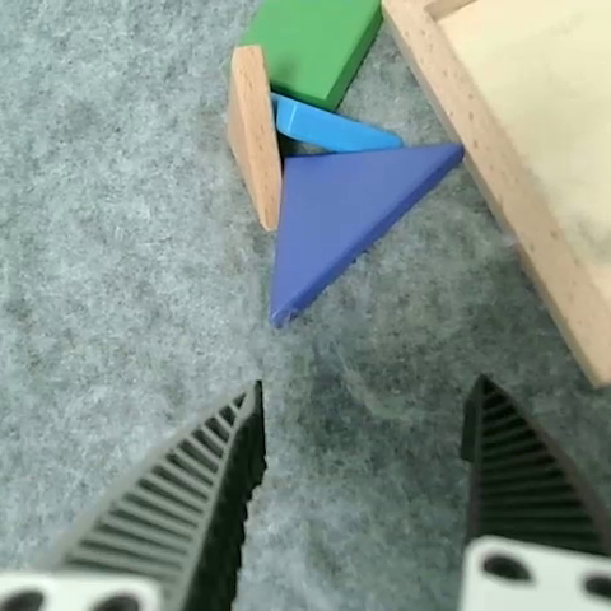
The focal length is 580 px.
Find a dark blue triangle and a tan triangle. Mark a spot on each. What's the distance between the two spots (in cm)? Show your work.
Dark blue triangle: pixel (344, 197), depth ~ 13.9 cm
Tan triangle: pixel (251, 124), depth ~ 14.2 cm
Gap in the image plane ~ 2.9 cm
Depth gap = 14.2 - 13.9 = 0.3 cm
Straight-line distance = sqrt(gap in the image plane**2 + depth gap**2) = sqrt(2.9**2 + 0.3**2) = 2.9 cm
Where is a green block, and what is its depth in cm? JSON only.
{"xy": [316, 41], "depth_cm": 15.2}
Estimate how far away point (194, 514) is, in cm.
8.6
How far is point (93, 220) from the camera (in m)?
0.16
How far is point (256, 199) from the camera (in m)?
0.15
